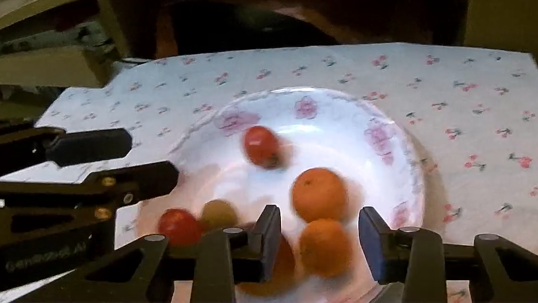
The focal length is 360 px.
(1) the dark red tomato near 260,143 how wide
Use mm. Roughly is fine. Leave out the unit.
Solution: 24
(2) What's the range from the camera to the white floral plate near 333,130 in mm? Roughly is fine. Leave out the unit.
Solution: 261
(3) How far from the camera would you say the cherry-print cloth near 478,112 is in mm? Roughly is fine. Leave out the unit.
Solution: 269
